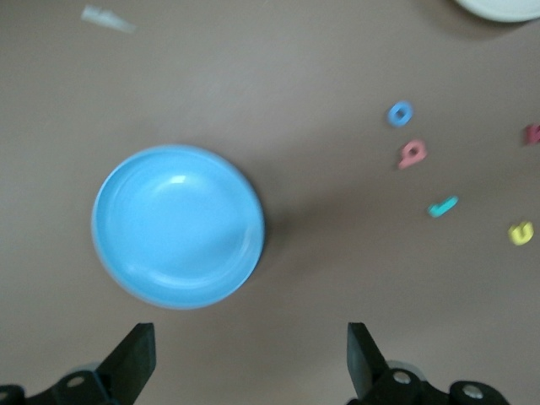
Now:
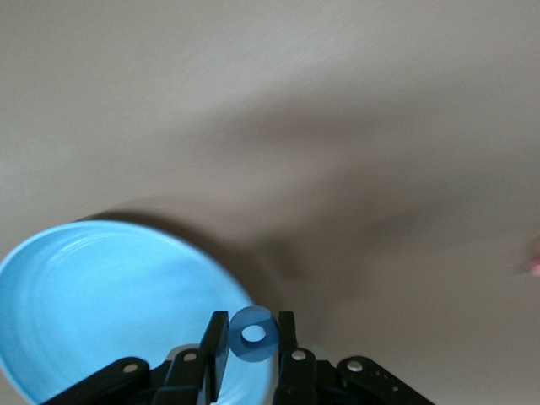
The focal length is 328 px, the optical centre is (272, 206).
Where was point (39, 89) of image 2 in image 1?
[130, 76]
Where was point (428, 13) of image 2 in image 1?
[332, 30]
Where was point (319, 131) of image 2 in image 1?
[284, 91]
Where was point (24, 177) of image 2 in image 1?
[117, 128]
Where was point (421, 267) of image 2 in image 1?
[347, 166]
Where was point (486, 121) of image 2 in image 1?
[368, 82]
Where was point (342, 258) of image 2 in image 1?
[303, 164]
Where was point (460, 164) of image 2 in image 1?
[359, 105]
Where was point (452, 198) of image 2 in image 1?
[358, 124]
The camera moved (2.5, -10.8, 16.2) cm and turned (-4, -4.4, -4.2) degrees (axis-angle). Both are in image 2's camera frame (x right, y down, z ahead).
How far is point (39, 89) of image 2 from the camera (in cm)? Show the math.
In image 1: (130, 76)
Lens distortion: small
With the camera's turn undone = (130, 76) rotated by (4, 4.4, 4.2) degrees = (166, 44)
Disparity in x = 166 - 39 = 127 px
Pixels from centre = 166 - 272 = -106 px
Depth = (focal length * move right - pixels from centre * move ahead) / disparity = (328 * 2.5 - (-106) * 16.2) / 127 = (820 - (-1717.2)) / 127 = 2537.2 / 127 = 20.0 cm
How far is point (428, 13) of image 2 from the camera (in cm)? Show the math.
In image 1: (332, 30)
Lens distortion: small
With the camera's turn undone = (332, 30) rotated by (4, 4.4, 4.2) degrees = (376, 2)
Disparity in x = 376 - 428 = -52 px
Pixels from centre = 376 - 272 = 104 px
Depth = (focal length * move right - pixels from centre * move ahead) / disparity = (328 * 2.5 - 104 * 16.2) / (-52) = (820 - 1684.8) / (-52) = -864.8 / (-52) = 16.6 cm
